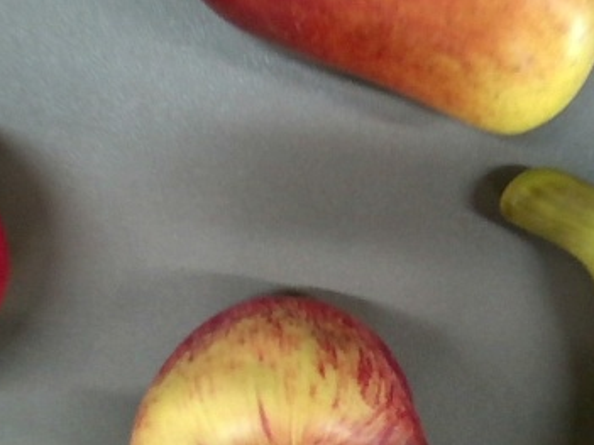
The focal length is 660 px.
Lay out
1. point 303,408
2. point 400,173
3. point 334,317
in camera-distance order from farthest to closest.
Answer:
1. point 400,173
2. point 334,317
3. point 303,408

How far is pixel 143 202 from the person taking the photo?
18.7 cm

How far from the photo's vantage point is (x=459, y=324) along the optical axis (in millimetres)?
189

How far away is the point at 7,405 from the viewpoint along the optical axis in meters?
0.20

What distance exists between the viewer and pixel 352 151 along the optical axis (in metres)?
0.18

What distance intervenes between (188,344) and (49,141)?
0.07 metres

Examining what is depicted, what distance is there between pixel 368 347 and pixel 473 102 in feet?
0.19

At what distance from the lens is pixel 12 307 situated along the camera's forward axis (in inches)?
7.61

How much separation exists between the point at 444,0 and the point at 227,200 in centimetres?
8.4

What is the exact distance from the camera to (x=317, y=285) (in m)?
0.19

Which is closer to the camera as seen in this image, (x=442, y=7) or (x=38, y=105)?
(x=442, y=7)

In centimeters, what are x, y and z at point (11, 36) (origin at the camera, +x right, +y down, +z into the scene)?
(-7.8, -5.1, 18.1)

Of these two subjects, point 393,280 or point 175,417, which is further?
point 393,280

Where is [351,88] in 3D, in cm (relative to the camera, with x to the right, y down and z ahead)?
(1.5, -3.6, 18.0)

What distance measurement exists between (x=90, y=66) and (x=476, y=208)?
11.4 cm

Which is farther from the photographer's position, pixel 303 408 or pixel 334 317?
pixel 334 317

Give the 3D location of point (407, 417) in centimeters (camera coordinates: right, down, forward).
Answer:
(2.3, 4.1, 13.5)

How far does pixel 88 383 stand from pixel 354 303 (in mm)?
83

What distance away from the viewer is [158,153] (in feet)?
0.61

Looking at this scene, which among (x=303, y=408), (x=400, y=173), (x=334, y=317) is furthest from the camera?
(x=400, y=173)

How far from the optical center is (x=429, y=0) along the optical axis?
12.8cm

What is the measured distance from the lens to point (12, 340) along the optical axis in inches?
7.67

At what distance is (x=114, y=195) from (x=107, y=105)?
0.03 metres
